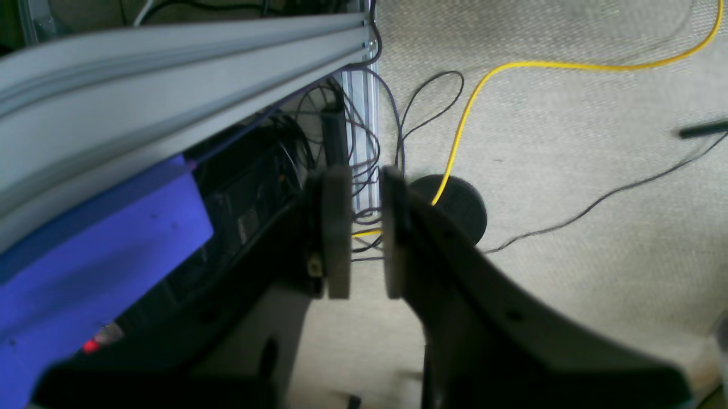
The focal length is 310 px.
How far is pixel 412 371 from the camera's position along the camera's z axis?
110.8 centimetres

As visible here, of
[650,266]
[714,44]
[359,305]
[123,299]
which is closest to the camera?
[123,299]

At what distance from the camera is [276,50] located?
10.11 inches

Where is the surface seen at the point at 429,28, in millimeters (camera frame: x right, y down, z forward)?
(119, -325, 569)

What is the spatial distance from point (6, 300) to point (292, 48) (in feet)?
0.860

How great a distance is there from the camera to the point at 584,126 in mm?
588

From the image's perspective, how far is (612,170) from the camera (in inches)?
24.17

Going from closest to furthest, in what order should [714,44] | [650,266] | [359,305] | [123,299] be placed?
[123,299], [714,44], [650,266], [359,305]

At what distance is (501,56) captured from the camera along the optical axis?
56.5 cm

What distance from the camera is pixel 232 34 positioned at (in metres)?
0.206

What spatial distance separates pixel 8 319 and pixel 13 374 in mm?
20

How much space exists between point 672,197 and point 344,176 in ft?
2.640

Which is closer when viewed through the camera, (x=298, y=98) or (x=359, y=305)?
(x=298, y=98)

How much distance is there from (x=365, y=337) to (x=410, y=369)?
0.213m

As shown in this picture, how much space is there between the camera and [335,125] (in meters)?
0.663

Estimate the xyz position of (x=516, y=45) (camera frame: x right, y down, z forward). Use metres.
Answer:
(0.272, -0.284, 0.552)

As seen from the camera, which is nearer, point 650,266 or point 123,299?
point 123,299

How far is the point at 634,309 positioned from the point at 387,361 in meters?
0.740

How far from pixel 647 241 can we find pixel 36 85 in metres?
0.927

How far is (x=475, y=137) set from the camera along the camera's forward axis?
2.127 ft

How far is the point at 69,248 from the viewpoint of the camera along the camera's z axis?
0.111m

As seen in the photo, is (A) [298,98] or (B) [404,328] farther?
(B) [404,328]

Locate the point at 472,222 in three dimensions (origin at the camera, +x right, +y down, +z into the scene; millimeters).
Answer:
(255, 41, 732)
